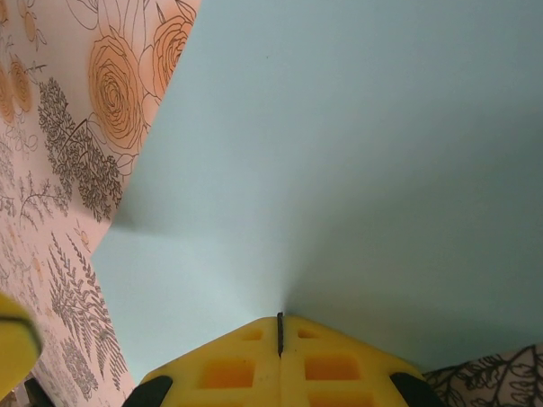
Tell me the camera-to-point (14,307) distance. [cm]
11 centimeters
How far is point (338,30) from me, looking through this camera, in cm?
6 centimeters
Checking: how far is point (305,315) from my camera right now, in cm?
9 centimeters
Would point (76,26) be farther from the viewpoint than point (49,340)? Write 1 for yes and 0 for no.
0
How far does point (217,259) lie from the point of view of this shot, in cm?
11 centimeters
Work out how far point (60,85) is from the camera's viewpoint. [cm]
15 centimeters
